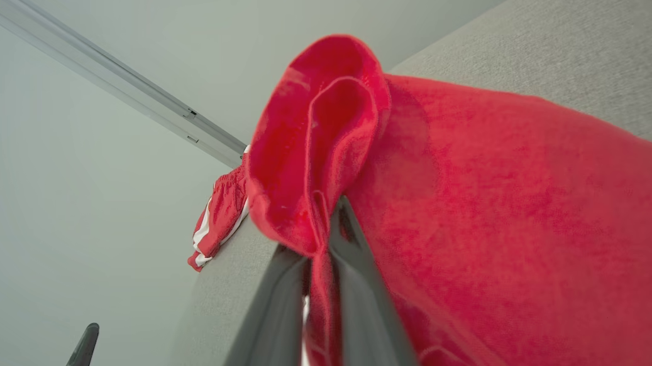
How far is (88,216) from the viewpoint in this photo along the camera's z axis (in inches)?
30.69

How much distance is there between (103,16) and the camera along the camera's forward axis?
0.823 metres

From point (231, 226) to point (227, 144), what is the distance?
2.329 ft

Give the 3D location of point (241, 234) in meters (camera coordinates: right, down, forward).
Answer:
(-0.138, 0.084, 0.503)

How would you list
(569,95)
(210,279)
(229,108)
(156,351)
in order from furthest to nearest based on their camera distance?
1. (229,108)
2. (156,351)
3. (210,279)
4. (569,95)

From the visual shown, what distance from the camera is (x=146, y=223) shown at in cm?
86.8

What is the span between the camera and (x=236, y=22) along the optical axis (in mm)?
755

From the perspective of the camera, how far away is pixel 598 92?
20.1 cm

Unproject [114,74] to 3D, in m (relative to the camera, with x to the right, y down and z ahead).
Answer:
(-0.676, -0.348, 0.943)

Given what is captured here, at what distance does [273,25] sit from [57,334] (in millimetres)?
906

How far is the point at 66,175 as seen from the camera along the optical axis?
0.767 m

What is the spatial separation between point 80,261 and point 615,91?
1008 millimetres

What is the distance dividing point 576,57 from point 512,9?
0.434 ft

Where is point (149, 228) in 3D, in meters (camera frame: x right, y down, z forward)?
(-0.510, 0.133, 0.870)

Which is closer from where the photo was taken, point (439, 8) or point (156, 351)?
point (439, 8)

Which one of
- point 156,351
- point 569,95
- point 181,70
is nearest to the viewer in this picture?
point 569,95

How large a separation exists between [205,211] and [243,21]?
0.487 meters

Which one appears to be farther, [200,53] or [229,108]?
[229,108]

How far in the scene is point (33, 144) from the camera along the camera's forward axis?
73.3cm

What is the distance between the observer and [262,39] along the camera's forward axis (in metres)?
0.782

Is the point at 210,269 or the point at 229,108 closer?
the point at 210,269

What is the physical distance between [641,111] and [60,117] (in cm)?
109.4

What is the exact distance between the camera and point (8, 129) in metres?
0.703
